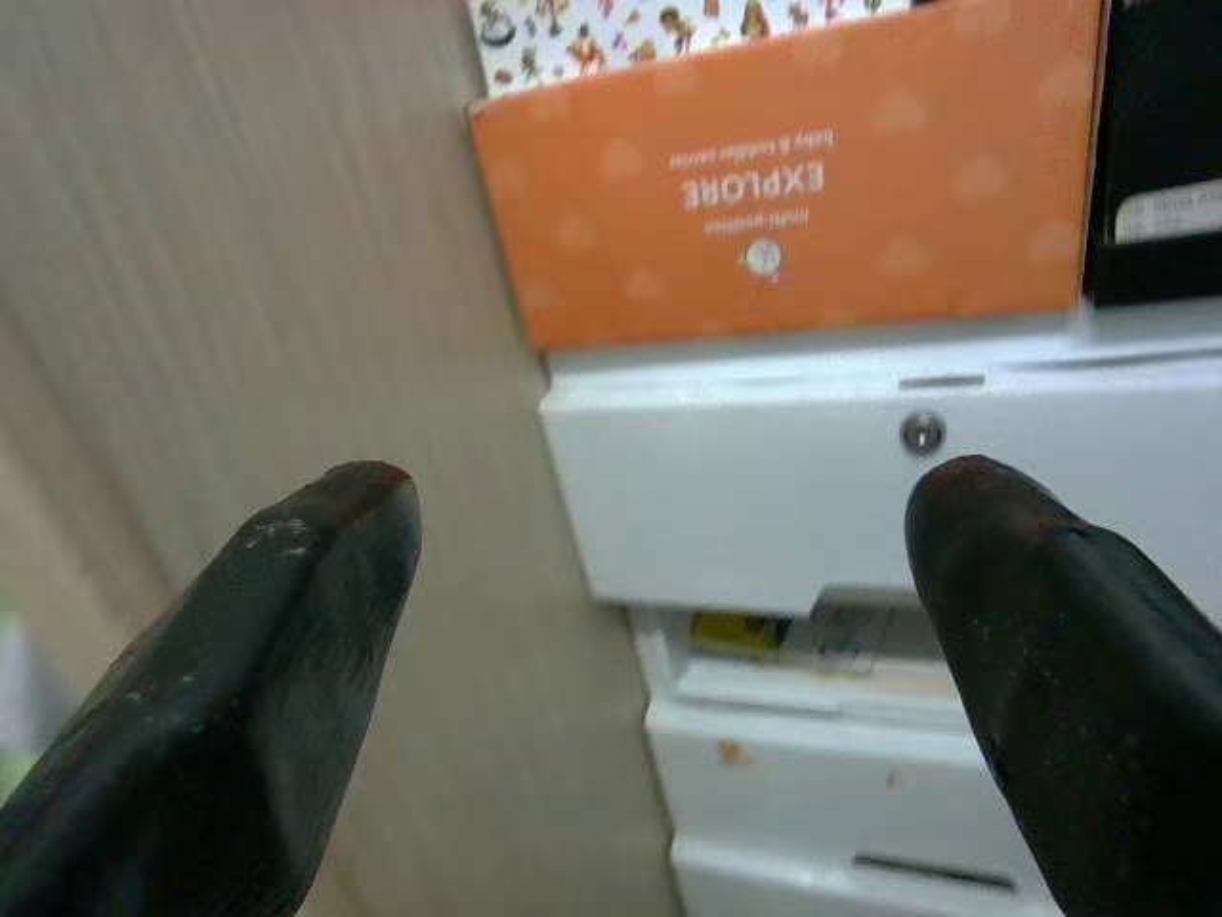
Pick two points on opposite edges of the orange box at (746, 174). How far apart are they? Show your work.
Real span ≈ 25.7 cm
Endpoints: (489, 194), (1089, 148)
Span in pixels = √((1089 − 489)² + (194 − 148)²) = 602 px
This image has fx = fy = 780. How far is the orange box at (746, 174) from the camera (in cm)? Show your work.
Distance from the camera = focal length × real span ÷ span in pixels = 780 × 25.7 ÷ 602 = 33.3 cm
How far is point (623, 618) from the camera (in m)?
0.54
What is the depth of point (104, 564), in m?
0.21
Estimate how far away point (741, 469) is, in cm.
40.3
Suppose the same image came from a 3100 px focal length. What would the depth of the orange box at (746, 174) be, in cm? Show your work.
Distance from the camera = focal length × real span ÷ span in pixels = 3100 × 25.7 ÷ 602 = 132.3 cm
